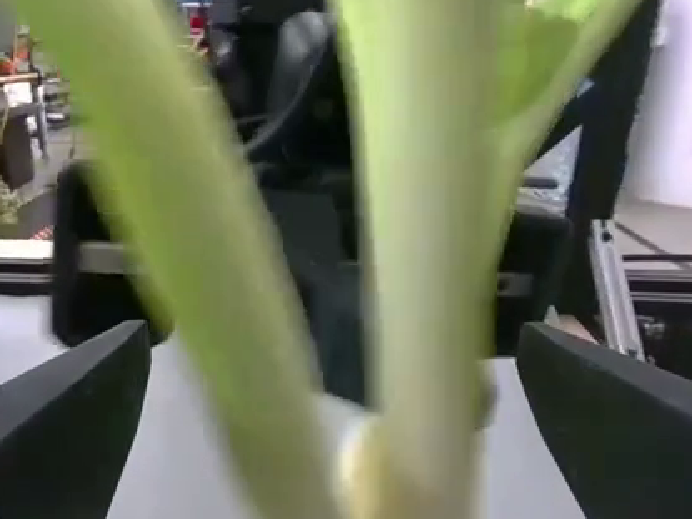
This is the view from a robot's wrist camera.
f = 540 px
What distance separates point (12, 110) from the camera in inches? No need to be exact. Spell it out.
one hundred forty-six inches
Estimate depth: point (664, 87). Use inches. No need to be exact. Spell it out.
one hundred thirty-eight inches
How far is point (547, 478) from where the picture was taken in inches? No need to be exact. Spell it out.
fifteen inches
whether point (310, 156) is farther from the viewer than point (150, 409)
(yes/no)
no
